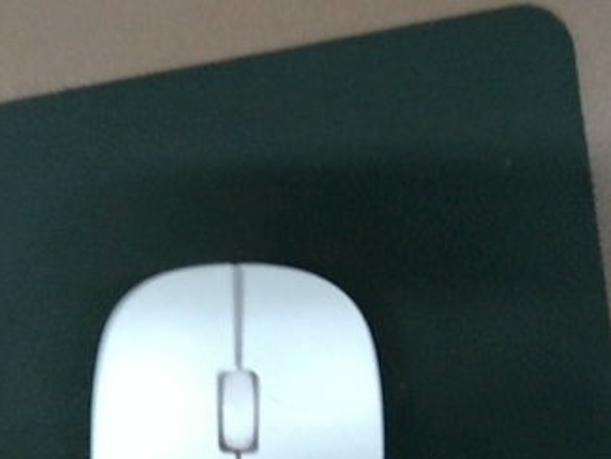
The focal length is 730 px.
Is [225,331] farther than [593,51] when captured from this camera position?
No

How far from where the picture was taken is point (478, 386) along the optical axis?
0.165m

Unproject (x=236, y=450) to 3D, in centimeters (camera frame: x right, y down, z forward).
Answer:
(-1.3, 4.2, 13.7)

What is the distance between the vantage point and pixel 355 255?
0.162m

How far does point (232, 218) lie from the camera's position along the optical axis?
160mm

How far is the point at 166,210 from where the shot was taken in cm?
15.9

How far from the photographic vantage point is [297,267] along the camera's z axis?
0.527 feet

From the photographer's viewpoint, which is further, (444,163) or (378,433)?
(444,163)

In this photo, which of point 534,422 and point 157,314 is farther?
point 534,422

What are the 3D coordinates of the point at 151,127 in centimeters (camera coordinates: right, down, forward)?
(-3.3, -2.2, 15.8)

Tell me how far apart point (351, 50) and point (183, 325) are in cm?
7.0

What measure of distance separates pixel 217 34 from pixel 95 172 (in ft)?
0.130

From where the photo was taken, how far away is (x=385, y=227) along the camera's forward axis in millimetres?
162

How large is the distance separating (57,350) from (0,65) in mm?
63

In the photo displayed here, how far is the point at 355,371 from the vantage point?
0.141m

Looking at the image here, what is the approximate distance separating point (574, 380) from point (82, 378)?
111mm

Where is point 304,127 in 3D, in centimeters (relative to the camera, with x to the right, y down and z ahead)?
(0.0, -2.2, 16.0)

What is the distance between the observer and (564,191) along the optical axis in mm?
165

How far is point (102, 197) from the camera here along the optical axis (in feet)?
0.517

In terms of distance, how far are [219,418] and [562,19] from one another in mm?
112

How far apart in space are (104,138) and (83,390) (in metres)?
0.055
